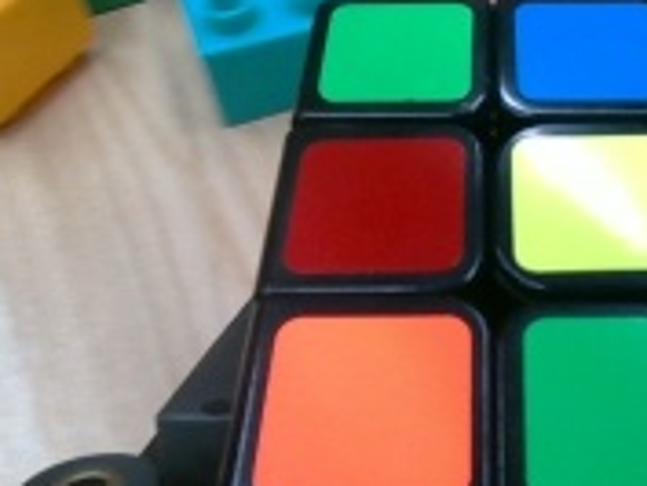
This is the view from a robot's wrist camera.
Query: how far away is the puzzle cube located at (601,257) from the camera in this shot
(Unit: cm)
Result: 6.3 cm
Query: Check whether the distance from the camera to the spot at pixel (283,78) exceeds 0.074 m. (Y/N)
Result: Y
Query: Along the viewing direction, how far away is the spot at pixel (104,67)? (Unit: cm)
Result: 18.5 cm
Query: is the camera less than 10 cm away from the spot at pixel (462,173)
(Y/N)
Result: Y
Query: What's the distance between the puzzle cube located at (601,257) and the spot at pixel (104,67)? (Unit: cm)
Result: 14.5 cm
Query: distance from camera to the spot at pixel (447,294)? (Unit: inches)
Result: 2.6 in
